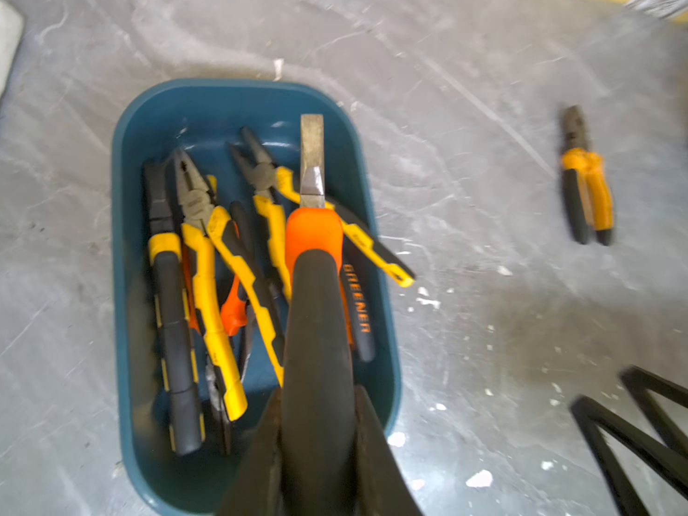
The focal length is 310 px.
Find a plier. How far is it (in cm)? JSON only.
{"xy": [586, 193], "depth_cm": 36.0}
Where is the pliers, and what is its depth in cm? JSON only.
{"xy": [267, 176], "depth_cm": 24.1}
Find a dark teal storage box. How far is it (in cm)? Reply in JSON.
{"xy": [193, 114], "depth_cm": 23.0}
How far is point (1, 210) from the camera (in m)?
0.218
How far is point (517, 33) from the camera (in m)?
0.407
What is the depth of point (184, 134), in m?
0.246
